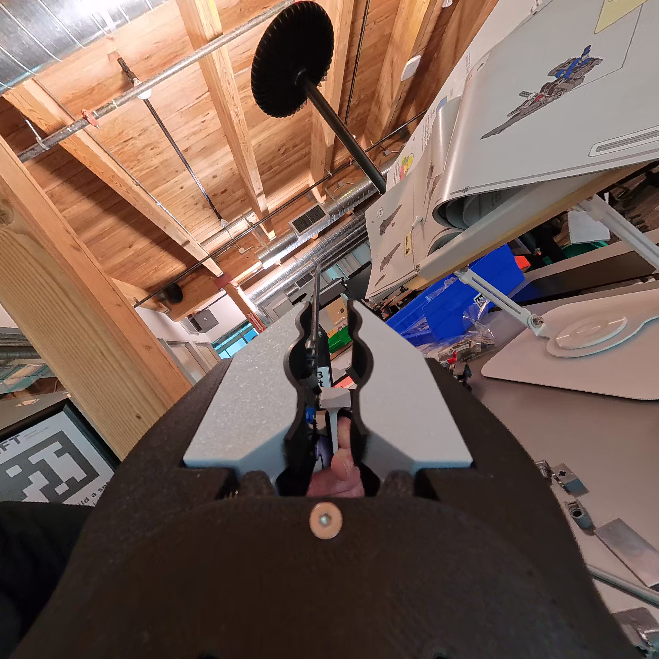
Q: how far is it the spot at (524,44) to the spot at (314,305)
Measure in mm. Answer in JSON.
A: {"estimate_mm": 329}
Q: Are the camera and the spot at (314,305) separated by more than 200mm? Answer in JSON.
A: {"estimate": false}
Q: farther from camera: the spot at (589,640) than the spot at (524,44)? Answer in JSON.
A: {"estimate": false}
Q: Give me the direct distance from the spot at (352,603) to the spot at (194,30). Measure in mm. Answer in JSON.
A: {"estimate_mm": 3117}
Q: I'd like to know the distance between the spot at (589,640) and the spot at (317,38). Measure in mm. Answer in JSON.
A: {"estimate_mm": 1577}
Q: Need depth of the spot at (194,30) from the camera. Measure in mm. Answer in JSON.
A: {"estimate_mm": 2007}
